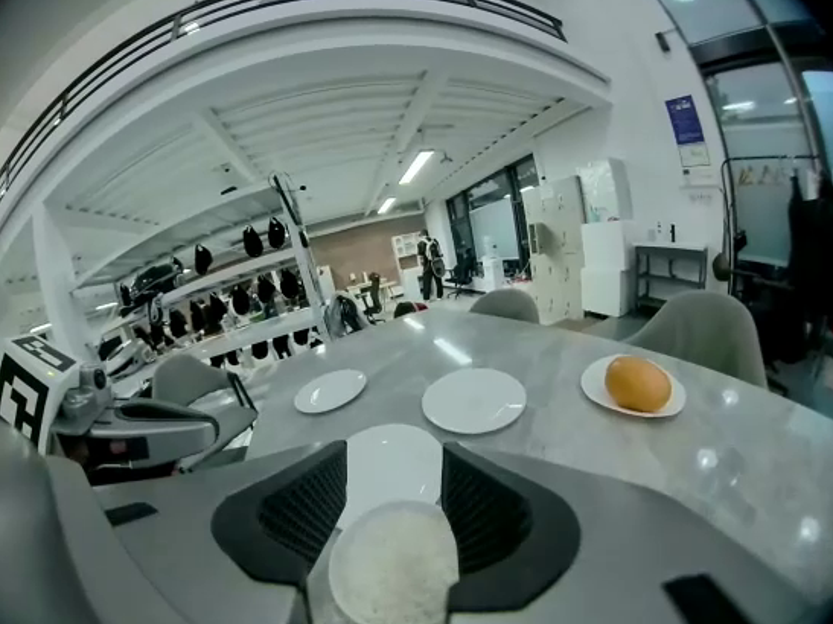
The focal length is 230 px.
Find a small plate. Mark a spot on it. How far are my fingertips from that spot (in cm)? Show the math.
Where the fingertips would meet: at (377, 439), depth ≈ 10.7 cm
Small plate: at (340, 387), depth ≈ 47.3 cm
Ahead = object depth - fingertip depth = 47.3 - 10.7 = 36.6 cm
Right of the fingertips ≈ -10.1 cm
Down from the fingertips ≈ 6.5 cm
Distance = sqrt(ahead^2 + right^2 + down^2) = sqrt(36.6^2 + (-10.1)^2 + 6.5^2) = 38.5 cm
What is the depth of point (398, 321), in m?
0.860
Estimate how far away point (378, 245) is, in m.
4.985
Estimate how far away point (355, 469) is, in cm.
25.5
